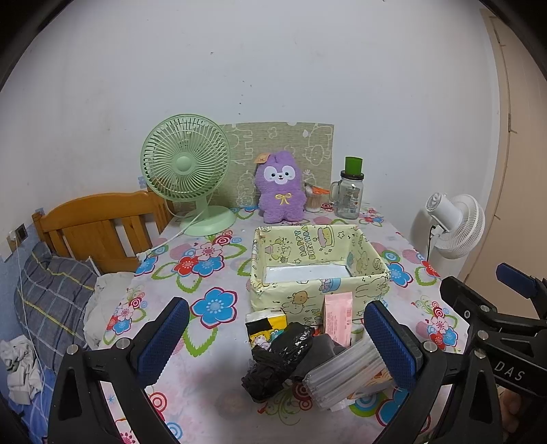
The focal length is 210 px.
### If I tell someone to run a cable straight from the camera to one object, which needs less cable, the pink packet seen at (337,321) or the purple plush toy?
the pink packet

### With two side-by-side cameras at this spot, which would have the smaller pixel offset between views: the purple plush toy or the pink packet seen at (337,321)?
the purple plush toy

